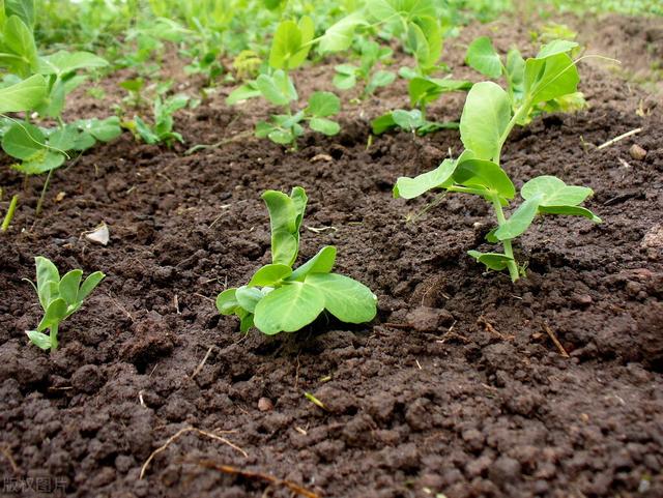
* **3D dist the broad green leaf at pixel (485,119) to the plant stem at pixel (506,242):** 0.059 m
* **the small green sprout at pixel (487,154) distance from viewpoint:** 0.455 m
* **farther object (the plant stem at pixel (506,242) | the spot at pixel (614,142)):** the spot at pixel (614,142)
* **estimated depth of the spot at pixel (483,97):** 0.452 m
